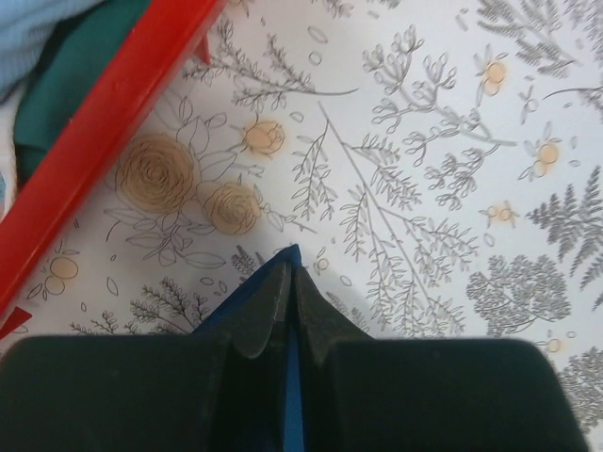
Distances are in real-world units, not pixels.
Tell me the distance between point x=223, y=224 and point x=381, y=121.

Around 3.9 inches.

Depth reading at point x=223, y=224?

7.5 inches, roughly.

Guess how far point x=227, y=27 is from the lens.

I'd say 7.0 inches.

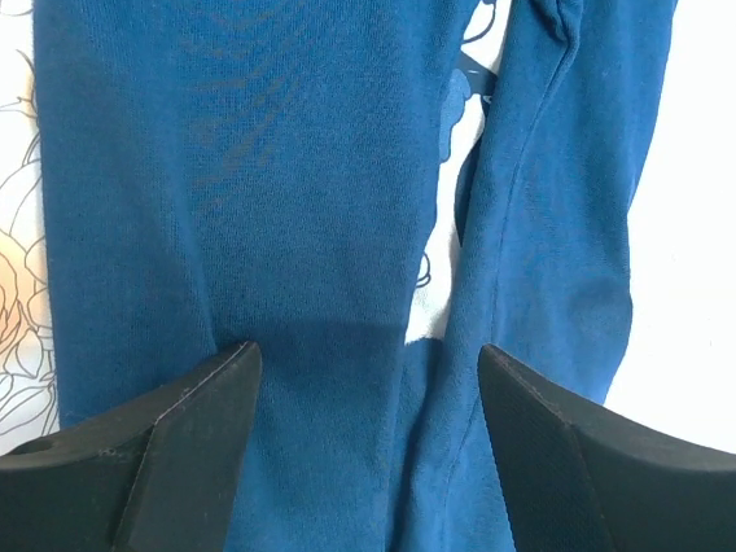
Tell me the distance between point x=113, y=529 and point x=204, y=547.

Around 1.7 inches.

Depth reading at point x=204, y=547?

4.1 inches, roughly.

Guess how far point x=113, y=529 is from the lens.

I'd say 2.6 inches.

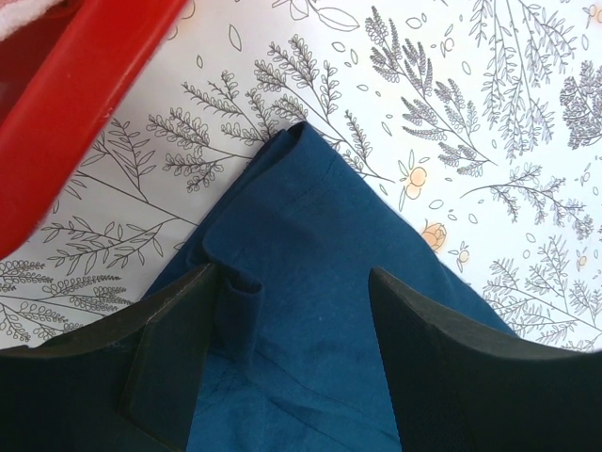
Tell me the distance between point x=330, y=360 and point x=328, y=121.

Around 4.9 inches.

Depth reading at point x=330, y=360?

7.9 inches, roughly.

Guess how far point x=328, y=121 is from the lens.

I'd say 6.8 inches.

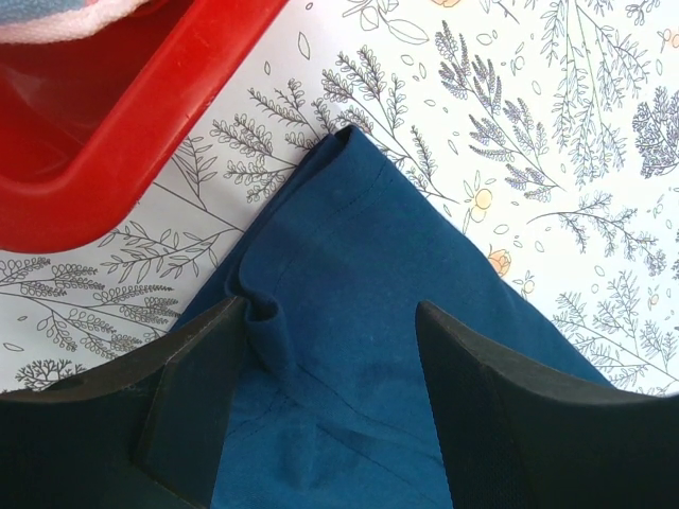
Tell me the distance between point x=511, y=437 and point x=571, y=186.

Around 8.1 inches.

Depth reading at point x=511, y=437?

2.7 inches, roughly.

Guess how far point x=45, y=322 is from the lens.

I'd say 6.1 inches.

